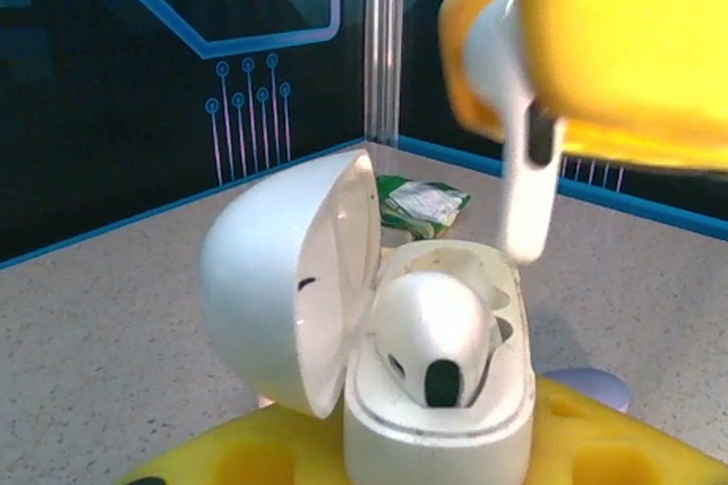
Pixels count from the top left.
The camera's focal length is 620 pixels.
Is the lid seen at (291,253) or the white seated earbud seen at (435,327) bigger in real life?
the lid
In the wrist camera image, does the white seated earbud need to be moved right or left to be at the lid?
left
